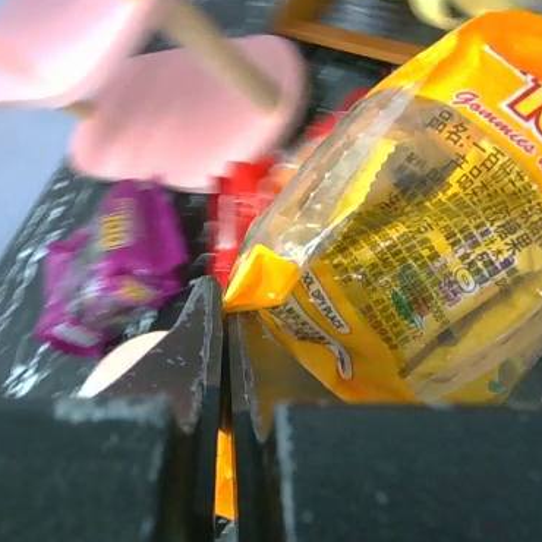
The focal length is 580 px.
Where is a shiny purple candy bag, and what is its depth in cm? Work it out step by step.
Pixel: (112, 271)
Edges: (38, 337), (174, 213)
Span in pixels = √((174 − 38)² + (337 − 213)²) = 184 px
True span ≈ 18.1 cm
Depth = focal length × true span ÷ span in pixels = 580 × 18.1 ÷ 184 = 57.1 cm
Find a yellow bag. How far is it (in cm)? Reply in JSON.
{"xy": [514, 169], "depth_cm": 14.5}
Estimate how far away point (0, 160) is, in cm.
86.6
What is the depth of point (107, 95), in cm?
77.5
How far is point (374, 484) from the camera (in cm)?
3.3
